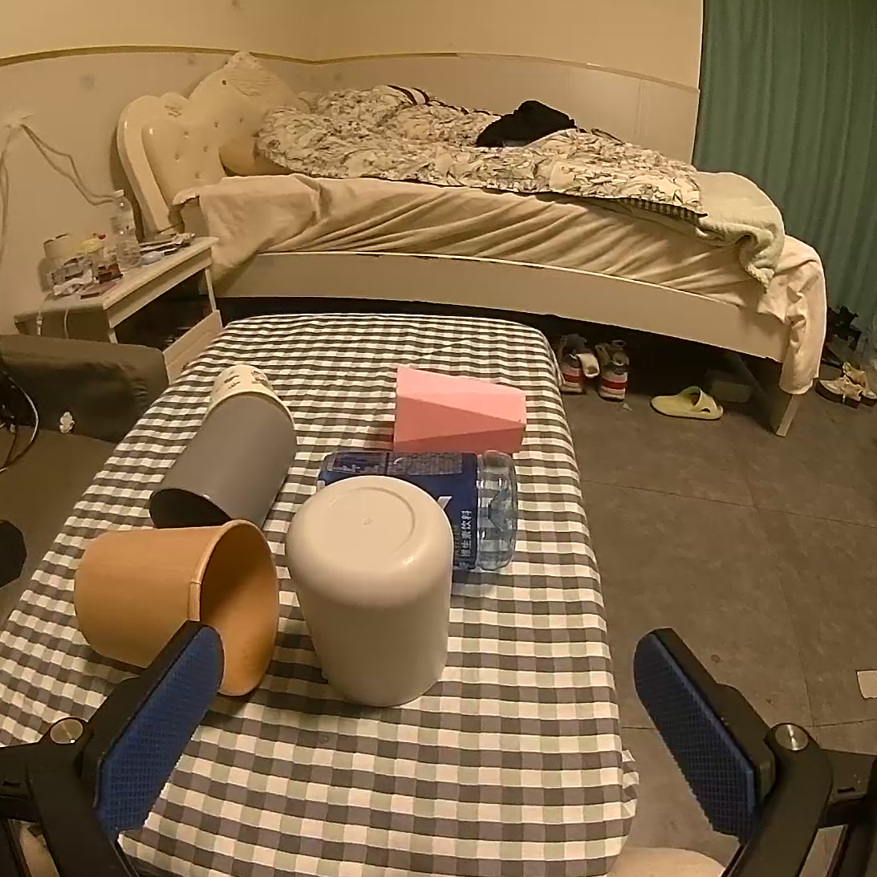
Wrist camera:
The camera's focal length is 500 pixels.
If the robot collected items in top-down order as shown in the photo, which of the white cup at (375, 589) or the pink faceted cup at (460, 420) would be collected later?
The white cup.
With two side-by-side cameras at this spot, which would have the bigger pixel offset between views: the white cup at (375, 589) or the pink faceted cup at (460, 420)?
The white cup.
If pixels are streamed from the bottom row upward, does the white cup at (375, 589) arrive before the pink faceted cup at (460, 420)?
Yes.
